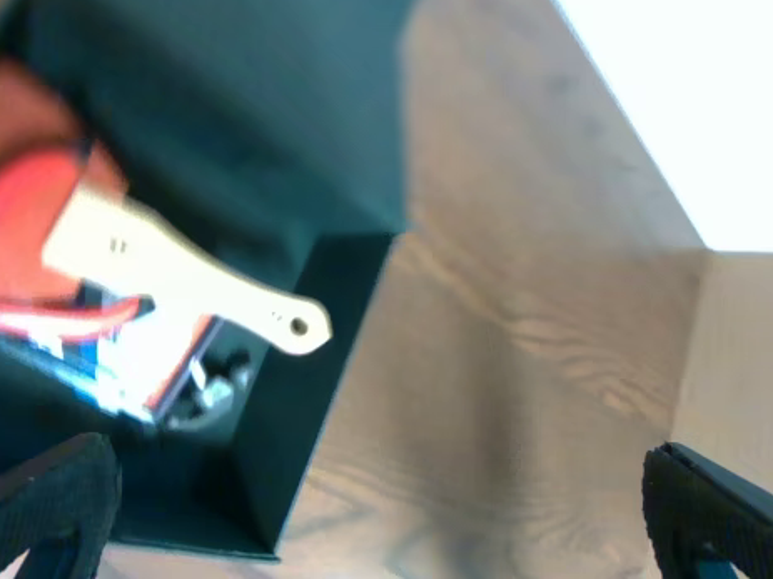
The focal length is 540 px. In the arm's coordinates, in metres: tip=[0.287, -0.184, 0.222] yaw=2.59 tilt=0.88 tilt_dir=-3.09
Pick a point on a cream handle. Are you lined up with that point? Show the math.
Cream handle: at (179, 271)
Going straight down, the gripper lands at: (59, 354)
Offset right in the image ≈ 0.039 m
Offset up in the image ≈ 0.037 m
Image right, in the arm's axes = (cos(yaw), sin(yaw)) = (cos(2.59), sin(2.59)) = (-0.852, 0.524)
Image up, in the arm's axes = (-sin(yaw), cos(yaw)) = (-0.524, -0.852)
Move = offset right * image right + offset up * image up = 0.039 * (-0.852, 0.524) + 0.037 * (-0.524, -0.852) = (-0.053, -0.011) m
Target = tip + move = (0.287, -0.184) + (-0.053, -0.011) = (0.234, -0.195) m
Distance to move = sqrt((-0.053)^2 + (-0.011)^2) = 0.054 m
Lined up (within 0.02 m)? 0.054 >= 0.02, so no
